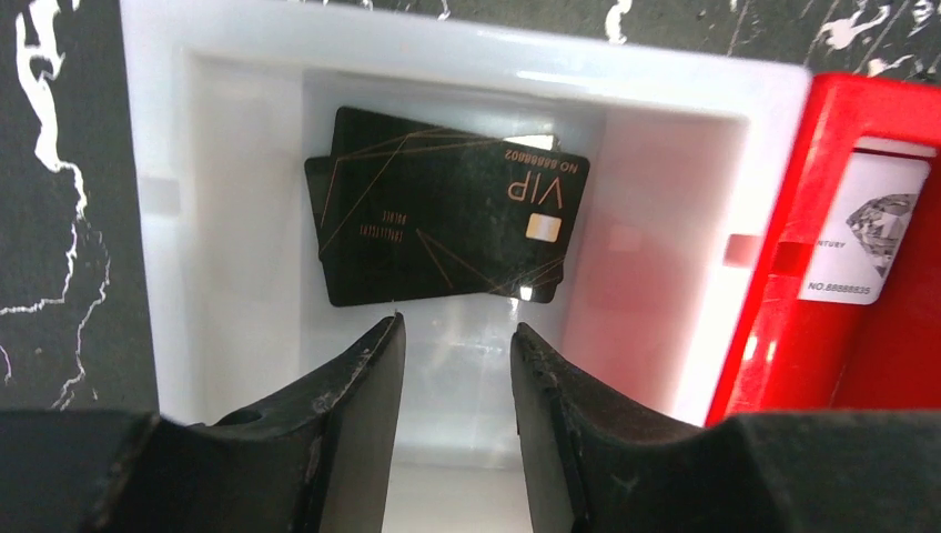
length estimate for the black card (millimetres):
90
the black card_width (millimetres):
59
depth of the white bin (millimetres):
162
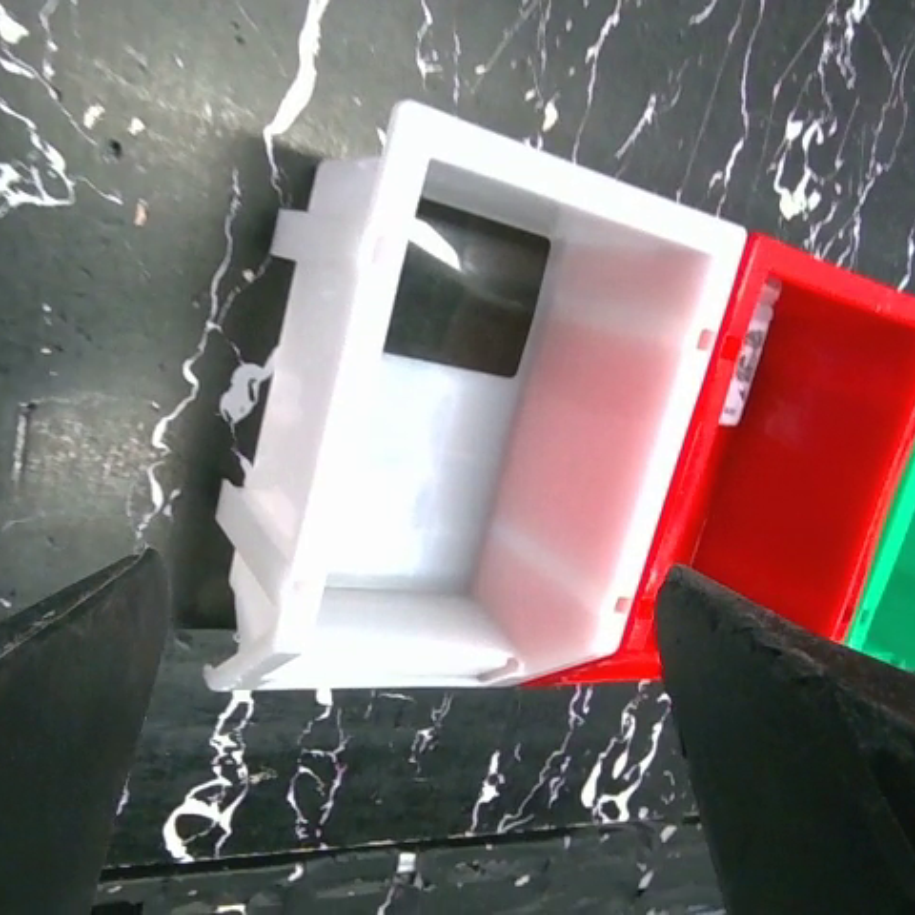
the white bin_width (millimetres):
128
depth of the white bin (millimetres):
322
